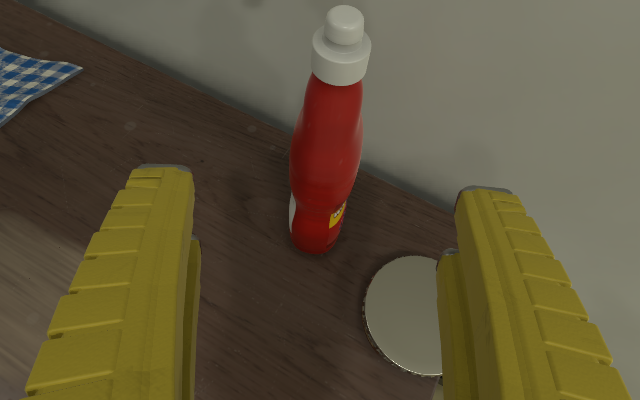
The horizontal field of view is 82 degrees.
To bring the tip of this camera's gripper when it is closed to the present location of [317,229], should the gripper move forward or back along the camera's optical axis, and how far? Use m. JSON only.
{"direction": "forward", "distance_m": 0.158}

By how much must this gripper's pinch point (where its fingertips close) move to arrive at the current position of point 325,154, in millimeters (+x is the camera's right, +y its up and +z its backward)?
(2, 38, -77)

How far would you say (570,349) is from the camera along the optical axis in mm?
75

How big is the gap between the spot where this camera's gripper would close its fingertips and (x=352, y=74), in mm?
86

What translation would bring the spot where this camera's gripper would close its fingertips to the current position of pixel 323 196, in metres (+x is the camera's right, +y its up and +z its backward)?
(0.001, 0.013, -0.102)

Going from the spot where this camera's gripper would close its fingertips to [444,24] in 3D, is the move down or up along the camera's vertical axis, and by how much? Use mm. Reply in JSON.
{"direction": "up", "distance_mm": 129}

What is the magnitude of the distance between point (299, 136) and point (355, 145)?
0.035 m

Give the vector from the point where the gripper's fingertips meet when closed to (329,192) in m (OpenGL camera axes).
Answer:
(0.005, 0.016, -0.098)

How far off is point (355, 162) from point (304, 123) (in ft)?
0.142

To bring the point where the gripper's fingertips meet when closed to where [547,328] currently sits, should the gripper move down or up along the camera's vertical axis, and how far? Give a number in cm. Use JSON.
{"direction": "down", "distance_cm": 1.7}

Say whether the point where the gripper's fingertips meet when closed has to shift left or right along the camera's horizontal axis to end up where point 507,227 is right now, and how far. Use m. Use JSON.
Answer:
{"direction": "right", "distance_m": 0.056}

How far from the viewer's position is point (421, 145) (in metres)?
0.349

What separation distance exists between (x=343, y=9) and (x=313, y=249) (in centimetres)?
21.2

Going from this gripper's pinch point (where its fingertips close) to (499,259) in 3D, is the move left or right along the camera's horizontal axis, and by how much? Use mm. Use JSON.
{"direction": "right", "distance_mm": 47}

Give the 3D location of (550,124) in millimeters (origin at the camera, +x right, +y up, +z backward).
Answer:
(167, 55, -268)

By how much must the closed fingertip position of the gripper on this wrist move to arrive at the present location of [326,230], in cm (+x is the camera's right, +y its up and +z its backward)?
(0.4, -1.4, -16.0)

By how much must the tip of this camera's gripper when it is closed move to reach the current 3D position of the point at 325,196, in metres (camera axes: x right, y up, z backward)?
(0.002, 0.013, -0.102)

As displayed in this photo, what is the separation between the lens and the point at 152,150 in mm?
396

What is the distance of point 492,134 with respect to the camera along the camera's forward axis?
0.982ft

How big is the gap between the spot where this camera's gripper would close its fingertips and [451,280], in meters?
0.052
